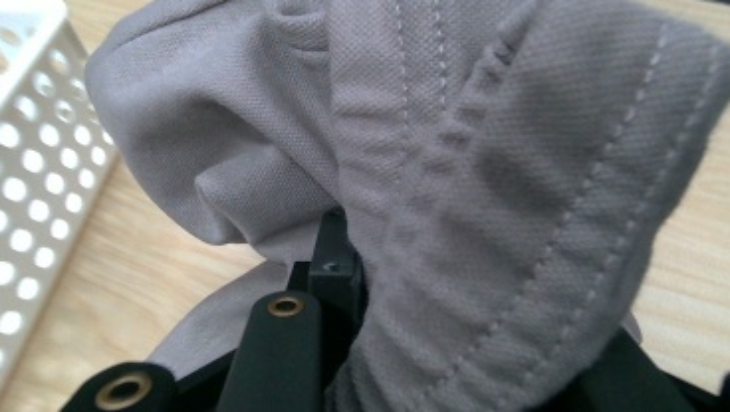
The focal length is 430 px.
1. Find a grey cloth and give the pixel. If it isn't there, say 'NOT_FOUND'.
(459, 167)
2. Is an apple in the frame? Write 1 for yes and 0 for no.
0
